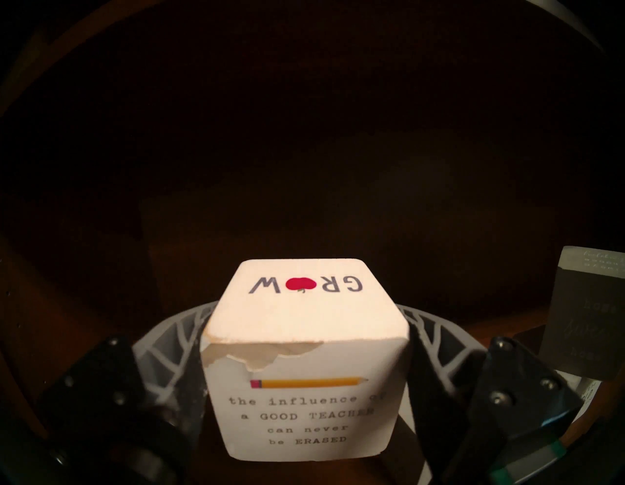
Operator: How wide does the block @ column 304, row 355 measure?
Robot: Something like 7.0 centimetres.
Operator: Could you estimate how far the block @ column 304, row 355 is from the camera?
Robot: Depth: 7.5 centimetres.
